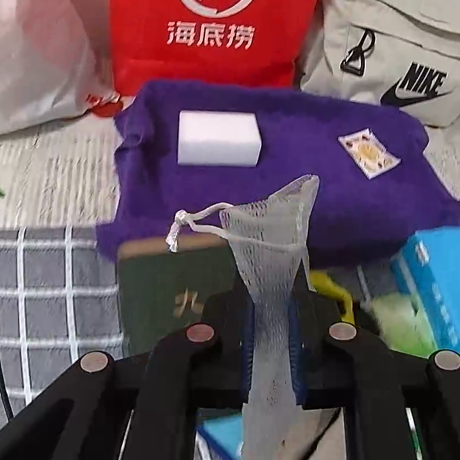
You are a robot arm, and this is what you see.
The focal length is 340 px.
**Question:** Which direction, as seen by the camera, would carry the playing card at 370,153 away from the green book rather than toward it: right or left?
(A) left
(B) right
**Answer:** (B)

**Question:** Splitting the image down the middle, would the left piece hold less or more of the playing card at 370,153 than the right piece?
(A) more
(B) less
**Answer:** (B)

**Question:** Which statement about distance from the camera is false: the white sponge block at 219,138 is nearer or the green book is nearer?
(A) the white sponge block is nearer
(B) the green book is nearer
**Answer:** (A)

